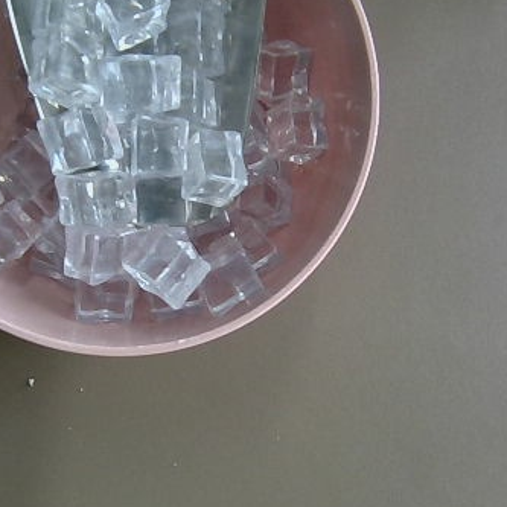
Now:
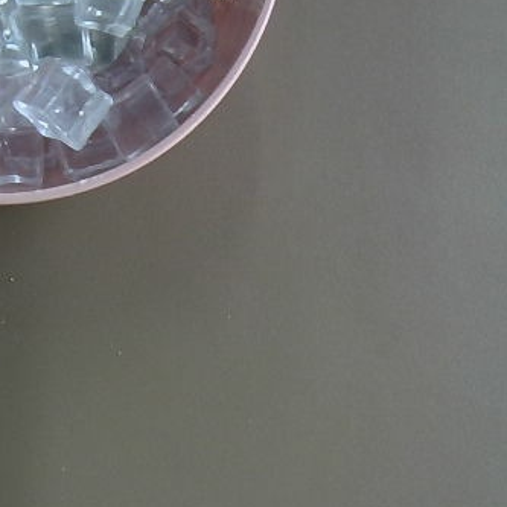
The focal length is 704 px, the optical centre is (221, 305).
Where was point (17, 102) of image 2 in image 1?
[126, 264]
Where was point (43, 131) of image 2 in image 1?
[143, 286]
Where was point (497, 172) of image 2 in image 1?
out of view
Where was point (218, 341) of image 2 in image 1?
[266, 460]
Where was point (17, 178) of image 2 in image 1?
[106, 313]
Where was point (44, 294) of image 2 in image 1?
[110, 406]
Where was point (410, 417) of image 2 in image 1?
out of view
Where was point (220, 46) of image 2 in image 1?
[297, 208]
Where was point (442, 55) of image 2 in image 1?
[487, 213]
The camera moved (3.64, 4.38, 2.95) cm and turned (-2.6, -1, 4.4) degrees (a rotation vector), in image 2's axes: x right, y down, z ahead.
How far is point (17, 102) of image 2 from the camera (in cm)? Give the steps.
In image 1: (126, 264)
Lens distortion: small
Without the rotation = (126, 264) rotated by (2.6, 1, -4.4) degrees = (134, 239)
Disparity in y = 239 - 102 = 137 px
Pixels from centre = 239 - 305 = -66 px
Depth = (focal length * move down - pixels from centre * move ahead) / disparity = (704 * 4.38 - (-66) * 2.95) / 137 = (3083.52 - (-194.7)) / 137 = 3278.22 / 137 = 23.9 cm
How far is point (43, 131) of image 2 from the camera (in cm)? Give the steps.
In image 1: (143, 286)
Lens distortion: small
Without the rotation = (143, 286) rotated by (2.6, 1, -4.4) degrees = (153, 260)
Disparity in y = 260 - 131 = 129 px
Pixels from centre = 260 - 305 = -45 px
Depth = (focal length * move down - pixels from centre * move ahead) / disparity = (704 * 4.38 - (-45) * 2.95) / 129 = (3083.52 - (-132.75)) / 129 = 3216.27 / 129 = 24.9 cm
